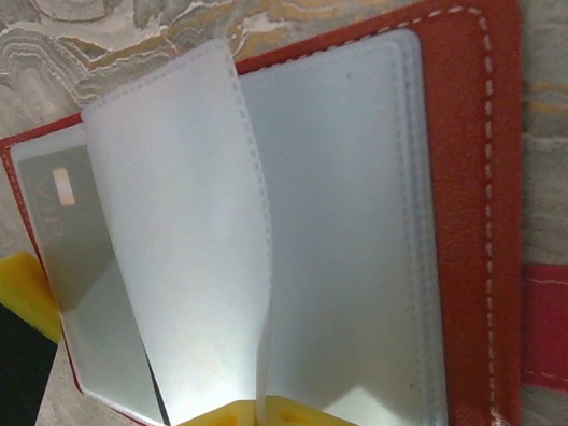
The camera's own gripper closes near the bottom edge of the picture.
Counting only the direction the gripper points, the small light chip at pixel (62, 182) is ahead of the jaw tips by 5.5 cm.
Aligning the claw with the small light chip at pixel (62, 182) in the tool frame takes 5.9 cm left and 3.9 cm up.
